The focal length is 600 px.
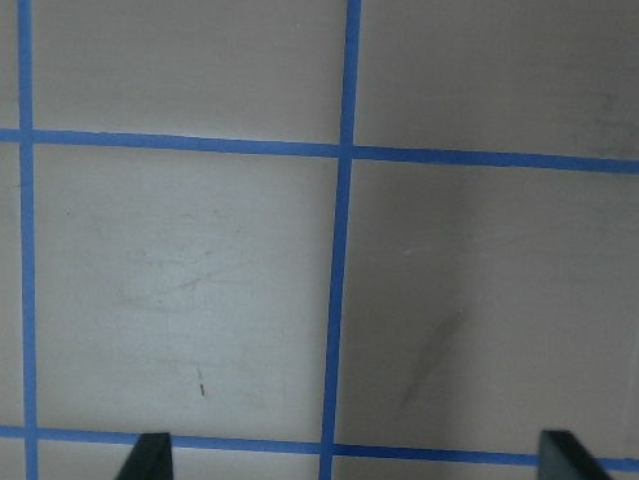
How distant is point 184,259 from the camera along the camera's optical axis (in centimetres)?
46.6

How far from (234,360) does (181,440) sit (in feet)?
0.270

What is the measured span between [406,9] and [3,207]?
0.341 m

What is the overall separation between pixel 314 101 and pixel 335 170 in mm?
53

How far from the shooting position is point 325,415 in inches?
19.22

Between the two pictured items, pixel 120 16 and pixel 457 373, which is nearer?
pixel 120 16

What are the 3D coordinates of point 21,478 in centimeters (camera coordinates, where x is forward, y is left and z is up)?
(50.0, 24.8, -19.8)

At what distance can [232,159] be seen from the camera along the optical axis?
1.484ft

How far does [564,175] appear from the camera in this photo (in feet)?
1.484

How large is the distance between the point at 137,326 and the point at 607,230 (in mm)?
373

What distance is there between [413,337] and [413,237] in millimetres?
80

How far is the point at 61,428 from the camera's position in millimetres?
492

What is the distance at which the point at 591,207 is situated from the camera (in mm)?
456

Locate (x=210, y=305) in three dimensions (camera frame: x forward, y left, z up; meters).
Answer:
(0.473, 0.086, -0.052)

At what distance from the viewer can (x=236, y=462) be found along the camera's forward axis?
19.52 inches

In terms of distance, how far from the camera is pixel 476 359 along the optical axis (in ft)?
1.570

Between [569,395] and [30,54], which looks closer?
[30,54]

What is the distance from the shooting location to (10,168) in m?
0.455

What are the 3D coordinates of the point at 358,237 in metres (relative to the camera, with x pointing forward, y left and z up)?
(0.462, -0.030, 0.002)

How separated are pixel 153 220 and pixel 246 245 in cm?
7.4
